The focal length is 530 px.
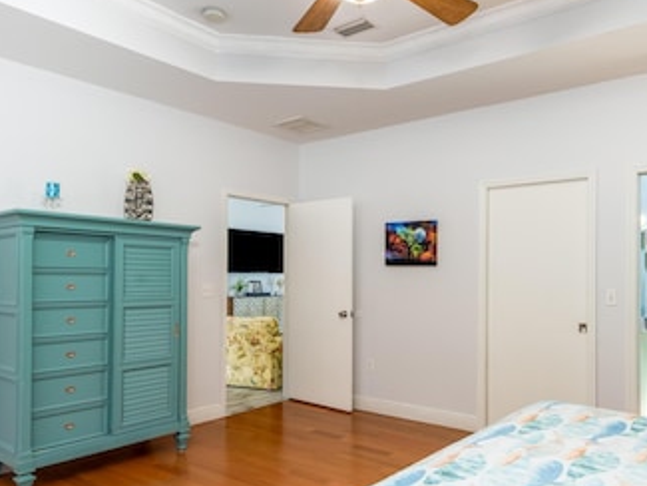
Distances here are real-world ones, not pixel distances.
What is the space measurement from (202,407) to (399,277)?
79.6 inches

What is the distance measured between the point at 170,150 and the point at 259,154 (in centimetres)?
97

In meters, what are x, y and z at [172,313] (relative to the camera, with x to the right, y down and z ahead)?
(-1.06, 0.51, 3.82)

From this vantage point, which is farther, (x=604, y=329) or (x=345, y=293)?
(x=345, y=293)

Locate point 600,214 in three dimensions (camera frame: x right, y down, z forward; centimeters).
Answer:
(196, -20, 370)

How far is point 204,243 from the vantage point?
15.0 feet

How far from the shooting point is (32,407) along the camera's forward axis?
10.2 feet

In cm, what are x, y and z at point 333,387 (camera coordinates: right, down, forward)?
(10, 134, 488)

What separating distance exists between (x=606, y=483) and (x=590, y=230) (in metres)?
2.60

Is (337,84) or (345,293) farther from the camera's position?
(345,293)

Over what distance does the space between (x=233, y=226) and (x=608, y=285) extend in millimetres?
5591

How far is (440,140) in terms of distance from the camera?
456 centimetres

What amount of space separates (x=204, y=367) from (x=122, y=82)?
230 cm

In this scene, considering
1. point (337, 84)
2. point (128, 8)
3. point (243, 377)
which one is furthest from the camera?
point (243, 377)

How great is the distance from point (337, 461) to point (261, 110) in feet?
9.13

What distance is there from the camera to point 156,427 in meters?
3.65

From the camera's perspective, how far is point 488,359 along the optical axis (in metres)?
4.17

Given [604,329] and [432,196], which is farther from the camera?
[432,196]

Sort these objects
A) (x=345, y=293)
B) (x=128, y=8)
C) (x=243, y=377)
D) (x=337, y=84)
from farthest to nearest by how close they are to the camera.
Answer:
(x=243, y=377), (x=345, y=293), (x=337, y=84), (x=128, y=8)

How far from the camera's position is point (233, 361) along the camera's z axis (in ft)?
19.2

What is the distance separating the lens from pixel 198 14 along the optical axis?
3.46m

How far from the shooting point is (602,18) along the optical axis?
2988 mm

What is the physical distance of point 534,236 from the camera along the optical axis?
158 inches
